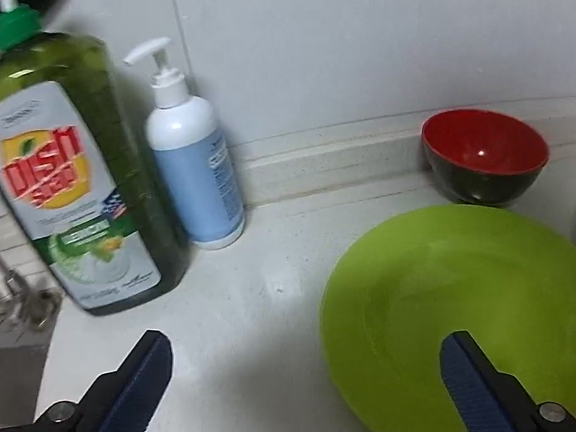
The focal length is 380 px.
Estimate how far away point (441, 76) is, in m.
0.340
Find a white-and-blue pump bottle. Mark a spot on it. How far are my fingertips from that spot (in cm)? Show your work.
Where the fingertips would meet: pixel (304, 330), depth ~ 13.1 cm
White-and-blue pump bottle: pixel (184, 136), depth ~ 25.9 cm
Forward = object depth - fingertip depth = 25.9 - 13.1 = 12.8 cm
Right of the fingertips ~ -8.7 cm
Down from the fingertips ~ -10.4 cm
Total distance = sqrt(forward**2 + right**2 + down**2) = sqrt(12.8**2 + (-8.7)**2 + (-10.4)**2) = 18.6 cm
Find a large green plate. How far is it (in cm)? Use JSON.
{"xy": [431, 273], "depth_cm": 27.7}
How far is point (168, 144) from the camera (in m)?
0.260
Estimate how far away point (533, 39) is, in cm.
32.1
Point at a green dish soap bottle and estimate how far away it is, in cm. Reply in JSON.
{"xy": [68, 167], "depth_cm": 20.3}
